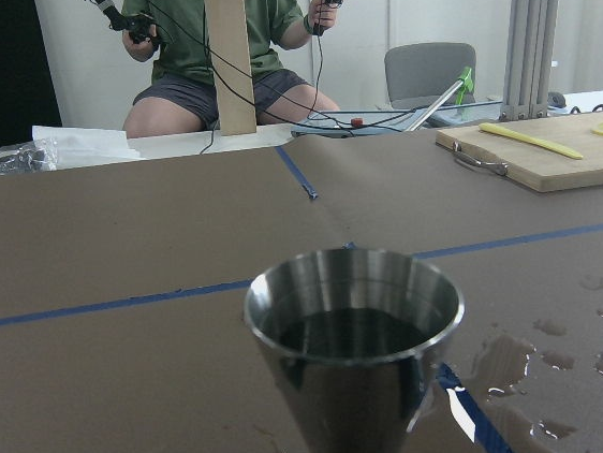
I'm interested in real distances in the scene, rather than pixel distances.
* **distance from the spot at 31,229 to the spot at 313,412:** 465 mm
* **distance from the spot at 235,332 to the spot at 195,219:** 203 mm
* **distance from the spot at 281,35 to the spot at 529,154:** 1365 mm
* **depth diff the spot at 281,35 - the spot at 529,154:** 1188 mm
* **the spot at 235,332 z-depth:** 305 mm
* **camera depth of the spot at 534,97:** 757 mm
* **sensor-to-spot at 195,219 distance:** 485 mm
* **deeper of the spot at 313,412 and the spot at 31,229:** The spot at 31,229
